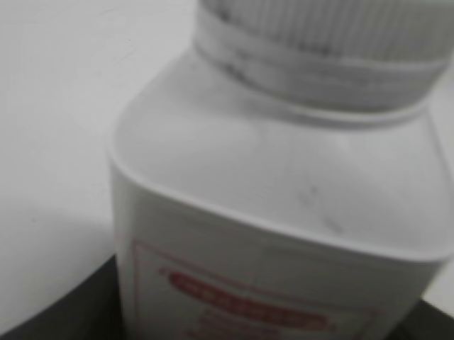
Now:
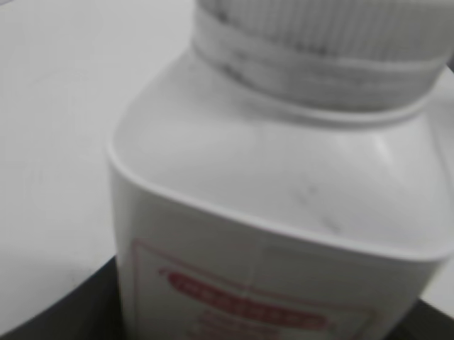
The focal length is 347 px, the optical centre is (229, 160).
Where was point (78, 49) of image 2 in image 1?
out of view
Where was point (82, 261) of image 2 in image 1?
[157, 152]
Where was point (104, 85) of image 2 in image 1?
[159, 18]
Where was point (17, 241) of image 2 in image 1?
[98, 131]
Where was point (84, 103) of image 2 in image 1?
[143, 30]
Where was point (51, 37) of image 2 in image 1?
out of view
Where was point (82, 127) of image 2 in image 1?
[144, 49]
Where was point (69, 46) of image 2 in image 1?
out of view
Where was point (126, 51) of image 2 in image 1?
out of view
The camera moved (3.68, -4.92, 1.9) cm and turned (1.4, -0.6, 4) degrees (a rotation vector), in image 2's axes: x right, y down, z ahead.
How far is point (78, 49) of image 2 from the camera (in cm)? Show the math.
In image 1: out of view, so can't triangulate
Estimated depth ≈ 31.0 cm
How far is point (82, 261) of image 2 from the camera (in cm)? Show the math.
In image 1: (157, 152)
Lens distortion: small
With the camera's turn undone = (157, 152) rotated by (-1.4, 0.6, -4) degrees = (161, 165)
Shift in y = 165 − 261 = -96 px
Pixels from centre = 165 − 160 = 5 px
Depth = (focal length × move down − pixels from centre × move ahead) ÷ shift = (347 × (-4.92) − 5 × 1.9) ÷ (-96) = (-1707.24 − 9.5) ÷ (-96) = -1716.74 ÷ (-96) = 17.9 cm
